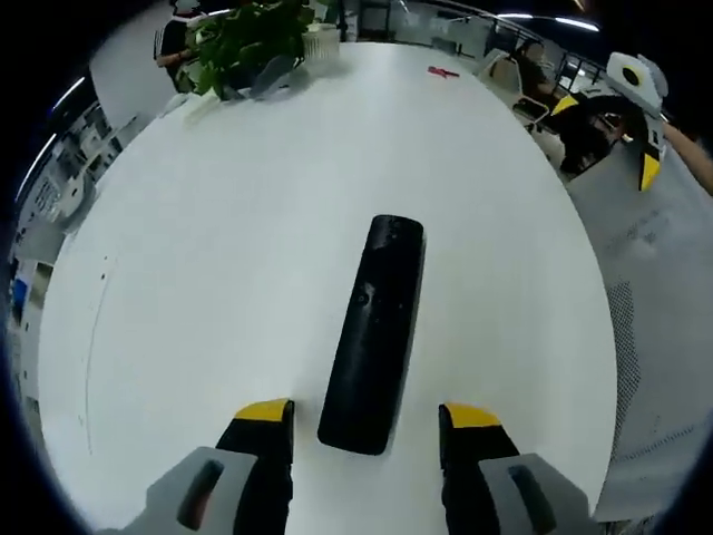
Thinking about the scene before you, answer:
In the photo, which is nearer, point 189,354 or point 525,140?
point 189,354

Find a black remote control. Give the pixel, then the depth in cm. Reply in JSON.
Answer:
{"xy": [373, 323], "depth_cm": 13.6}

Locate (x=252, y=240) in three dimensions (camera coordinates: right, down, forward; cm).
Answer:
(-9.2, -3.5, 16.8)

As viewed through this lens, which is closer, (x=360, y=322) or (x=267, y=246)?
(x=360, y=322)

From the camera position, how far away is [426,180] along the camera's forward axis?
0.20 m

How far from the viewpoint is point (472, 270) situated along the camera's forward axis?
165 millimetres

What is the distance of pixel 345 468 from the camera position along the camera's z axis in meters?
0.11

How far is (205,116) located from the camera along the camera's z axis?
11.05 inches

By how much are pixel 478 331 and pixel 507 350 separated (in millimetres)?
28

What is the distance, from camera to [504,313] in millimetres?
152

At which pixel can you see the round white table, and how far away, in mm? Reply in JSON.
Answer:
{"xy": [223, 279], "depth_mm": 154}

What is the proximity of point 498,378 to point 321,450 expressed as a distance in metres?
0.12

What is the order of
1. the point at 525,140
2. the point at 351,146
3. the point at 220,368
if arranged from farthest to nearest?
the point at 525,140 > the point at 351,146 > the point at 220,368

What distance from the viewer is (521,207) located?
19.8 cm

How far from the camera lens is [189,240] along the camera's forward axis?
168 mm

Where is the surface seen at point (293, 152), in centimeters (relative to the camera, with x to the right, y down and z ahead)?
(-8.0, -14.2, 21.4)

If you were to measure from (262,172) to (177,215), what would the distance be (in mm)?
105

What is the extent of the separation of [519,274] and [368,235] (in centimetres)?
12.8

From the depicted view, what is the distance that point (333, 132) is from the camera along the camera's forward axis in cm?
23.2

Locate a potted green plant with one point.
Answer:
[247,42]
